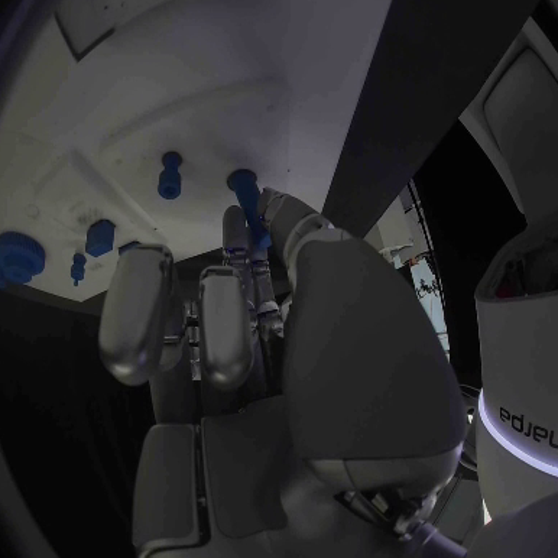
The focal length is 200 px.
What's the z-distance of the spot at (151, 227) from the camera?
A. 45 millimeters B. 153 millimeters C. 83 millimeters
B
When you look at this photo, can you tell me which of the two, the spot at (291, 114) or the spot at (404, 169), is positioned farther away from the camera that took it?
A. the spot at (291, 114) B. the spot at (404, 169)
B
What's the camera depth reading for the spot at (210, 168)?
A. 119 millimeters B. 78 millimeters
A
